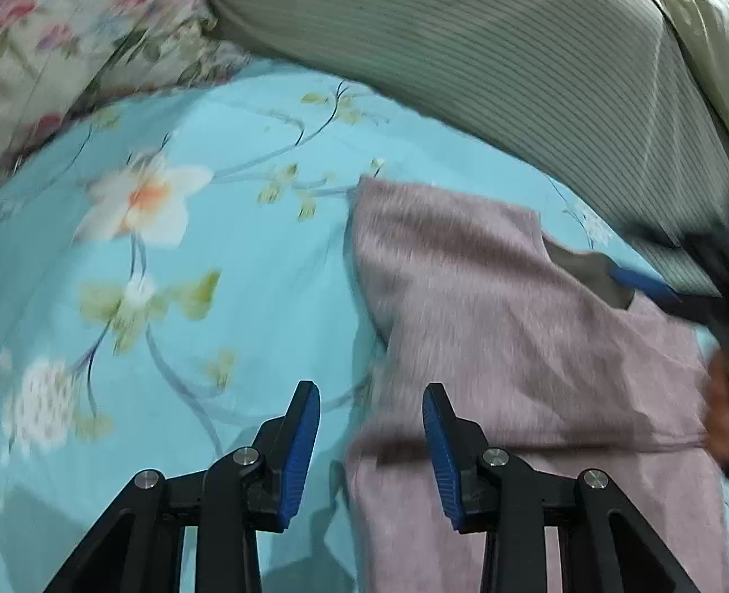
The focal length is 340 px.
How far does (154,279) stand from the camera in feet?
0.539

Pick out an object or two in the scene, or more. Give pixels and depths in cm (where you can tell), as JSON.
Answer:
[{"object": "floral quilt", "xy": [54, 39]}, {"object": "grey-green striped pillow", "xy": [489, 39], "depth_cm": 28.2}, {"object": "small pink garment", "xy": [495, 318]}, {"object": "light blue floral bedsheet", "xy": [199, 240], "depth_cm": 18.9}]

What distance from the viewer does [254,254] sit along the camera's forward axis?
7.69 inches

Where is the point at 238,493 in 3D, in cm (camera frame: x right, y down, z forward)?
(-2.8, 4.3, 6.2)

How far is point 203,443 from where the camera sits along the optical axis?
0.416 feet

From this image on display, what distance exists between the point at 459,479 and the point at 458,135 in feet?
1.224

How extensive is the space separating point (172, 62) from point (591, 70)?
0.468 meters

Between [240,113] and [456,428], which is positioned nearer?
[456,428]

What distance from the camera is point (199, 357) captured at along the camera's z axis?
150 mm

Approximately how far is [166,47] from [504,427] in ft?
1.450

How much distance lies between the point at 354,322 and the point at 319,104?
0.783 ft

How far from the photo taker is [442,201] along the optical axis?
24.8 centimetres

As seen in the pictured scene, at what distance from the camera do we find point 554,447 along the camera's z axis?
0.583 ft

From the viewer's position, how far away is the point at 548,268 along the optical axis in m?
0.251

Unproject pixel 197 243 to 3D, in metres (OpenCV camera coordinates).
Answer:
(-0.100, -0.032, 0.187)

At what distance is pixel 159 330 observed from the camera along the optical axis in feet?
0.489

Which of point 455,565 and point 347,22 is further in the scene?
point 347,22

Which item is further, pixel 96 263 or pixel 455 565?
pixel 96 263
